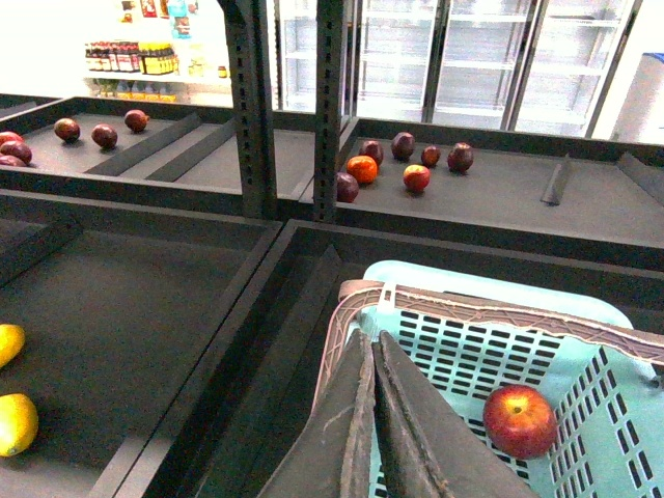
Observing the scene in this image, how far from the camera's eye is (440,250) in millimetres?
791

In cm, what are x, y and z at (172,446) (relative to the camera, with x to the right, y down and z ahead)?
(-16.8, 20.4, 43.6)

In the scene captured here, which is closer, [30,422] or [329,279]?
[30,422]

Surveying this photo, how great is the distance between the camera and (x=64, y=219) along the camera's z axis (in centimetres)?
92.2

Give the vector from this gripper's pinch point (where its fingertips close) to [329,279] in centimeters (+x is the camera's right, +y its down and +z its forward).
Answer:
(-1.2, 2.6, 66.9)

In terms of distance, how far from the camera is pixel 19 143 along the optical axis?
1.213 m

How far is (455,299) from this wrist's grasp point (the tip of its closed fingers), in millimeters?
201

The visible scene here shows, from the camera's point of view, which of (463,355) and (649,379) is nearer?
(649,379)

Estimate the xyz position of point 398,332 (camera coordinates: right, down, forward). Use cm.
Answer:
(8.1, 9.4, 49.5)

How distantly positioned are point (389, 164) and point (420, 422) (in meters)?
1.326

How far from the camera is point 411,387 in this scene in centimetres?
7.6

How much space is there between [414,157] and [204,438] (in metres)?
1.142

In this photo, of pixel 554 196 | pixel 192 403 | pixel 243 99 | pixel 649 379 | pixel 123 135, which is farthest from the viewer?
pixel 123 135

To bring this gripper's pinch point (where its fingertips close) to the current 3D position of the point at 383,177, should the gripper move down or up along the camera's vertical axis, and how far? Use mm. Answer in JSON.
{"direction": "up", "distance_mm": 250}

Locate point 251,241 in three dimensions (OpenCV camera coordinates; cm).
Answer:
(-16.7, -2.7, 86.9)

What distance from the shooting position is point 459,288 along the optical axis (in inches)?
17.43

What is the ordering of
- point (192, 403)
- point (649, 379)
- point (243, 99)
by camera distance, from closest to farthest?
point (649, 379), point (192, 403), point (243, 99)

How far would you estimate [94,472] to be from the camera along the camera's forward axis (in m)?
0.473

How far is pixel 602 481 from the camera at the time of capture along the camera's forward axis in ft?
1.248

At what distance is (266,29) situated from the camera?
0.719 m

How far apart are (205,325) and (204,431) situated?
0.487 feet

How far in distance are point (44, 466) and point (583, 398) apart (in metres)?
0.616

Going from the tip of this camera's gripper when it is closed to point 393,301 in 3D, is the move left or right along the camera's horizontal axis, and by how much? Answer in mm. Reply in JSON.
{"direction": "right", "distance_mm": 34}

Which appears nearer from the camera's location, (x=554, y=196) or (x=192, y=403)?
(x=192, y=403)

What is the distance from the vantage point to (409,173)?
1159 mm

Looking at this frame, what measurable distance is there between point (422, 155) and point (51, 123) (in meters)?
1.424

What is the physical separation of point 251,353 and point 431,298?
41.0cm
